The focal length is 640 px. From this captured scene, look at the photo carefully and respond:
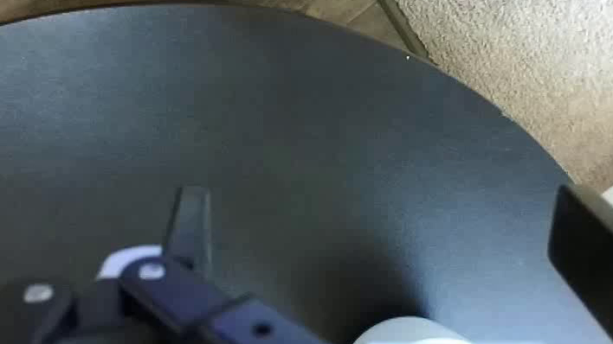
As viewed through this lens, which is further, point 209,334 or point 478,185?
point 478,185

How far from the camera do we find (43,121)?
508 millimetres

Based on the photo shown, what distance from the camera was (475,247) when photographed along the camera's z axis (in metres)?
0.65

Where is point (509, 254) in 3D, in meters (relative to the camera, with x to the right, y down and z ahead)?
(0.205, 0.084, 0.662)

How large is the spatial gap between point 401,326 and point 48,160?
371 mm

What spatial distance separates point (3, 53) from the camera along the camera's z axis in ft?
1.58

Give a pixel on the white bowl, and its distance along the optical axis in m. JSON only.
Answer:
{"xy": [407, 331], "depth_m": 0.626}

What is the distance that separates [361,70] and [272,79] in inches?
3.12

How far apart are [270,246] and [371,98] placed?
16.6 centimetres

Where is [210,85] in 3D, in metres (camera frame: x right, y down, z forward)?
(-0.081, -0.074, 0.532)

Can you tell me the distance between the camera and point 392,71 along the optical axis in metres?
0.56

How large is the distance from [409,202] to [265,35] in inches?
8.42

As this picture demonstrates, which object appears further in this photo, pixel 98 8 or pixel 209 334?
pixel 98 8

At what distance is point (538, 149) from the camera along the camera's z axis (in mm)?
624

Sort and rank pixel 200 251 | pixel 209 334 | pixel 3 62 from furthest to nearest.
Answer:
pixel 3 62, pixel 200 251, pixel 209 334

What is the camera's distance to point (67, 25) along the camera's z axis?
48.8 cm

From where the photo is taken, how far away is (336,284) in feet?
2.05

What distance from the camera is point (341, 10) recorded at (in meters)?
1.39
